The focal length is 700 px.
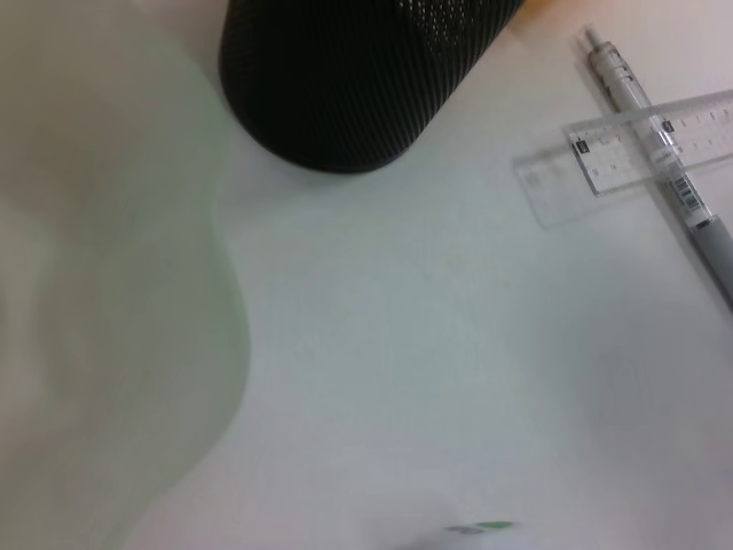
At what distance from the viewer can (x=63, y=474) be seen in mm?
177

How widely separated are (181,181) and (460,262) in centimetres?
11.0

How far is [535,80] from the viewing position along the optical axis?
0.946 ft

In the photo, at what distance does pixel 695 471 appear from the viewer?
0.840 ft

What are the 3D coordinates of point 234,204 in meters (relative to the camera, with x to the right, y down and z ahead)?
(-0.042, -0.025, 0.233)

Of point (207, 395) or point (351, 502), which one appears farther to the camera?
point (351, 502)

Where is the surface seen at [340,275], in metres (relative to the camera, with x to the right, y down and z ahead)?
(-0.006, -0.001, 0.237)

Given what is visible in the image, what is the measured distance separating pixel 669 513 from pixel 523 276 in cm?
9.7

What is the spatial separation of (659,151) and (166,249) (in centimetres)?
20.3

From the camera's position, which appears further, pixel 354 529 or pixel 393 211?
pixel 393 211

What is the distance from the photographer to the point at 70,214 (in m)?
0.206

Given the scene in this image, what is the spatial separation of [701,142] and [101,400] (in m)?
0.254

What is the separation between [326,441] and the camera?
21.9 centimetres

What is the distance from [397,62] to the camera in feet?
0.622

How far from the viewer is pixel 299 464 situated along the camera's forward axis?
215 mm

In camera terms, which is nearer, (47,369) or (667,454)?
(47,369)

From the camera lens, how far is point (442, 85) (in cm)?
21.0
